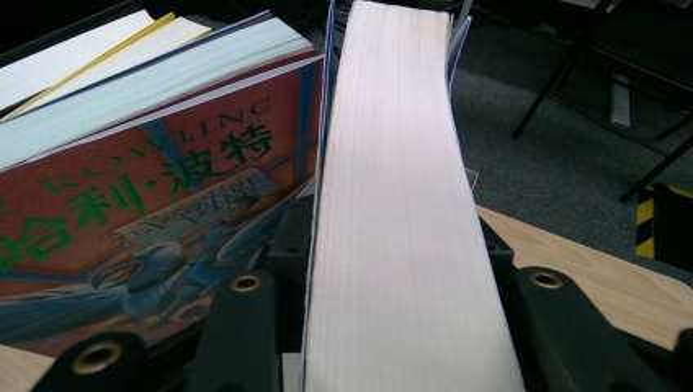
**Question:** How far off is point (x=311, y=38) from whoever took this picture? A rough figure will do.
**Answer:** 162 cm.

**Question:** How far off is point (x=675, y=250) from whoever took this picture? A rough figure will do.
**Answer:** 110 cm.

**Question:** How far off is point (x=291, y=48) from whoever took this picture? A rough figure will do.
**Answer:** 15 cm.

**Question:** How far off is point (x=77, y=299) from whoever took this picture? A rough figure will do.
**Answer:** 17 cm.

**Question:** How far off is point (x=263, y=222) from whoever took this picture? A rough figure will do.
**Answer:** 24 cm.

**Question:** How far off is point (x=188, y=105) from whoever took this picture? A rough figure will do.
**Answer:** 13 cm.

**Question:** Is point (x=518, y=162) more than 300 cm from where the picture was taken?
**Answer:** No.

